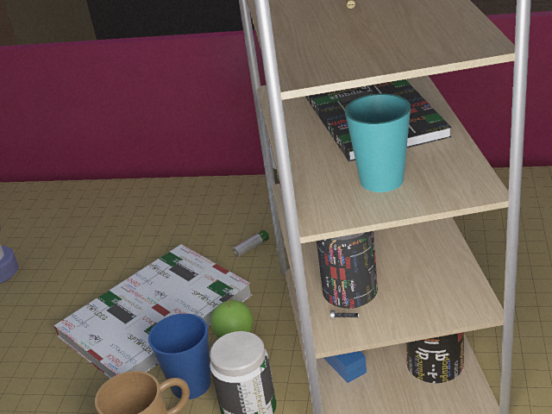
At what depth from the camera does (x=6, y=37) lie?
254.8 cm

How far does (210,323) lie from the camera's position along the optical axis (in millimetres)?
1201

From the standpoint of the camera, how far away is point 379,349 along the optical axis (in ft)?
3.632

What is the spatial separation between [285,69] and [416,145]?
23.2 centimetres

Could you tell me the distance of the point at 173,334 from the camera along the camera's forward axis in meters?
1.095

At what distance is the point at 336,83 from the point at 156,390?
0.496 m

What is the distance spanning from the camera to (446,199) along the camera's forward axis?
2.709 ft

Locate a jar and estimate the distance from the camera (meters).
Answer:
(348, 269), 0.905 meters

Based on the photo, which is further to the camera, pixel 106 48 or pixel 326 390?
pixel 106 48

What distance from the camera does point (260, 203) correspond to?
145.7 cm

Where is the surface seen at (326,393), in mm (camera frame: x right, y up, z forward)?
(66, -243, 1053)

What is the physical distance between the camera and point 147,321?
119.0 cm

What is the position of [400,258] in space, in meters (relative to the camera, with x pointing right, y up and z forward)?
(0.155, -0.064, 1.011)

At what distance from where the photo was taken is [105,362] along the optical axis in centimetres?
112.8

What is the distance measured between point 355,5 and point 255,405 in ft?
1.621

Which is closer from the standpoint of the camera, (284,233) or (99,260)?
(284,233)

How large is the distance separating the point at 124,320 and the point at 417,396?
0.443m

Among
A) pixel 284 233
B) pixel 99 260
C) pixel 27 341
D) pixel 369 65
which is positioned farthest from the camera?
pixel 99 260

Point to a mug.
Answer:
(138,394)
